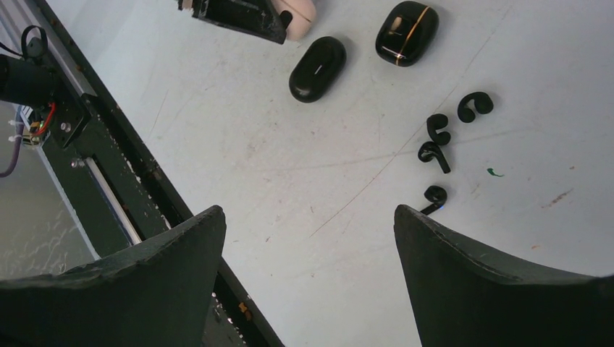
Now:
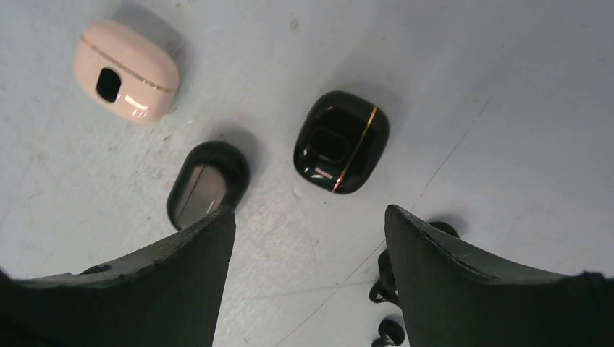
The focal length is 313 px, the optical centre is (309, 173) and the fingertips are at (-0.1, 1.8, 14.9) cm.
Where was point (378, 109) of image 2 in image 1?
[430, 8]
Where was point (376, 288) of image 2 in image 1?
[424, 147]
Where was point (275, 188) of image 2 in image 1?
[359, 75]
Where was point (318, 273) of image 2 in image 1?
[380, 142]
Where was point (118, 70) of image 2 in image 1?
[291, 11]
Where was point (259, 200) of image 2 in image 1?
[347, 84]
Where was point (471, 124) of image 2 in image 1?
[497, 25]
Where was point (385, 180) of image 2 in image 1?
[436, 66]
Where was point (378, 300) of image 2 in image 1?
[425, 158]
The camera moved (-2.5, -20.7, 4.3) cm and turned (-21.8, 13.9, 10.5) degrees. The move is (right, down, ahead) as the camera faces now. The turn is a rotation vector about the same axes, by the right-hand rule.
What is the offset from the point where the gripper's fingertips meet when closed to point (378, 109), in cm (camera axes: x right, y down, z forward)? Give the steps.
In image 1: (430, 8)
Lens distortion: small
Without the rotation = (430, 8) rotated by (21.8, -13.9, -10.5) degrees = (322, -196)
Disparity in y = -196 - 109 = -305 px
Pixels from centre = -196 - 173 = -369 px
Depth = (focal length * move down - pixels from centre * move ahead) / disparity = (313 * (-20.7) - (-369) * 4.3) / (-305) = (-6479.1 - (-1586.7)) / (-305) = -4892.4 / (-305) = 16.0 cm
Right of the camera = (x - centre x) * depth / focal length = (378 - 309) * 16.0 / 313 = 3.5 cm
Down from the camera = (y - centre y) * depth / focal length = (109 - 173) * 16.0 / 313 = -3.3 cm
From the fingertips = (right, down, depth) - fingertips = (3.5, -3.3, 16.0) - (-0.1, 1.8, 14.9) = (3.6, -5.1, 1.1) cm
Between the fingers? no
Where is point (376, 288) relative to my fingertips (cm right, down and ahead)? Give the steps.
In image 1: (424, 147)
Lens distortion: small
Without the rotation = (424, 147) rotated by (21.8, -13.9, -10.5) degrees = (333, 6)
Disparity in y = 6 - 288 = -282 px
Pixels from centre = 6 - 173 = -167 px
Depth = (focal length * move down - pixels from centre * move ahead) / disparity = (313 * (-20.7) - (-167) * 4.3) / (-282) = (-6479.1 - (-718.1)) / (-282) = -5761 / (-282) = 20.4 cm
Right of the camera = (x - centre x) * depth / focal length = (376 - 309) * 20.4 / 313 = 4.4 cm
Down from the camera = (y - centre y) * depth / focal length = (288 - 173) * 20.4 / 313 = 7.5 cm
From the fingertips = (right, down, depth) - fingertips = (4.4, 7.5, 20.4) - (-0.1, 1.8, 14.9) = (4.5, 5.7, 5.5) cm
Between the fingers? no
